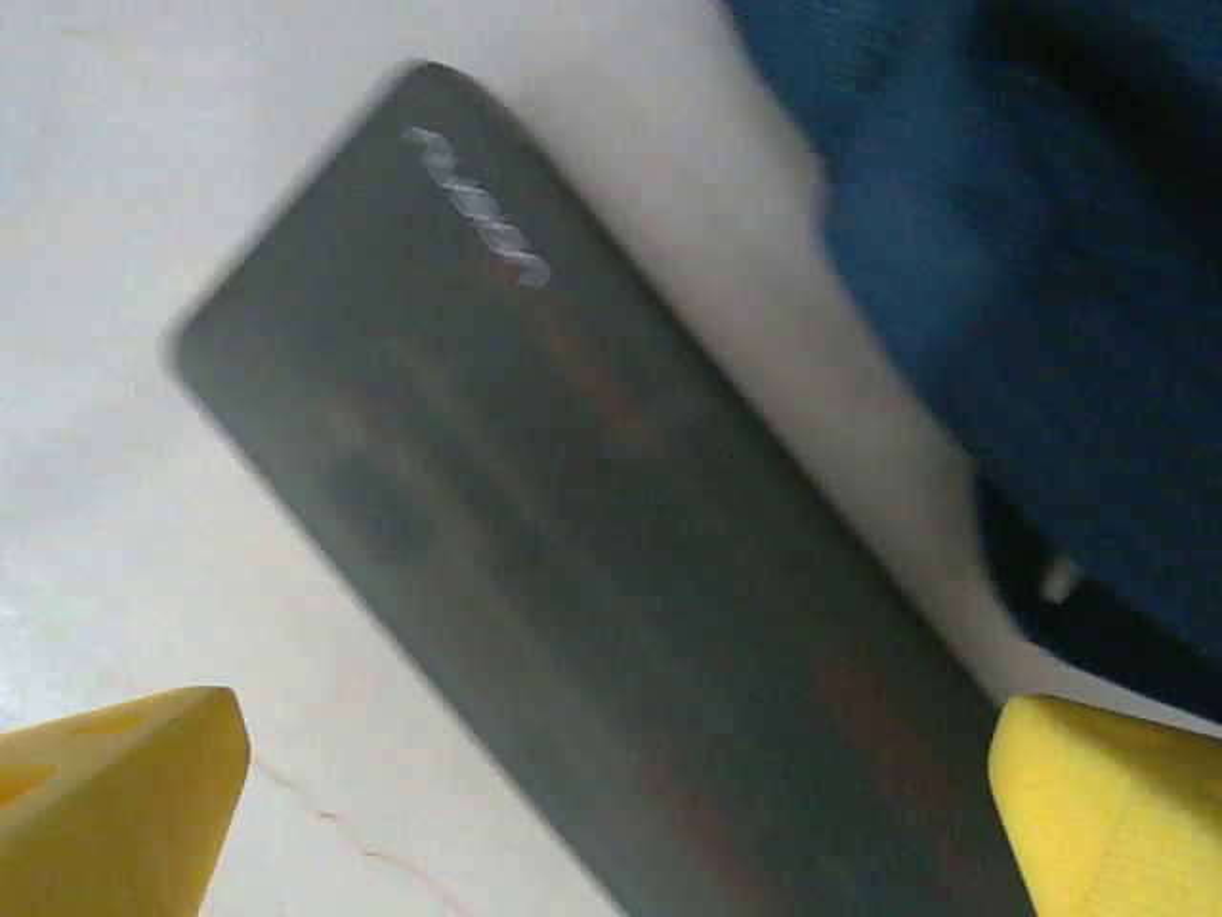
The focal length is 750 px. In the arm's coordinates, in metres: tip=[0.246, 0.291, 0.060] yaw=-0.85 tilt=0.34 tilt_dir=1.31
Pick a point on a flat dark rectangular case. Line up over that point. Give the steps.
Flat dark rectangular case: at (611, 554)
Spot straight below the gripper: (649, 639)
Gap right in the picture ≈ -0.006 m
Gap up in the picture ≈ 0.013 m
Picture right, in the arm's axes = (cos(yaw), sin(yaw)) = (cos(-0.85), sin(-0.85)) = (0.660, -0.751)
Picture up, in the arm's axes = (-sin(yaw), cos(yaw)) = (0.751, 0.660)
Move = gap right × picture right + gap up × picture up = -0.006 × (0.660, -0.751) + 0.013 × (0.751, 0.660) = (0.006, 0.013) m
Target = tip + move = (0.246, 0.291) + (0.006, 0.013) = (0.252, 0.304) m
Distance to move = √(0.006² + 0.013²) = 0.014 m
Lined up already (within 0.02 m)? 0.014 < 0.02, so yes
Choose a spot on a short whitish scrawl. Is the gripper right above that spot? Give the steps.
Short whitish scrawl: at (478, 205)
Spot straight below the gripper: (649, 639)
Gap right in the picture ≈ -0.026 m
Gap up in the picture ≈ 0.066 m
Picture right, in the arm's axes = (cos(yaw), sin(yaw)) = (cos(-0.85), sin(-0.85)) = (0.660, -0.751)
Picture up, in the arm's axes = (-sin(yaw), cos(yaw)) = (0.751, 0.660)
Move = gap right × picture right + gap up × picture up = -0.026 × (0.660, -0.751) + 0.066 × (0.751, 0.660) = (0.032, 0.063) m
Target = tip + move = (0.246, 0.291) + (0.032, 0.063) = (0.278, 0.354) m
Distance to move = √(0.032² + 0.063²) = 0.071 m
Lined up (within 0.02 m)? 0.071 ≥ 0.02, so no
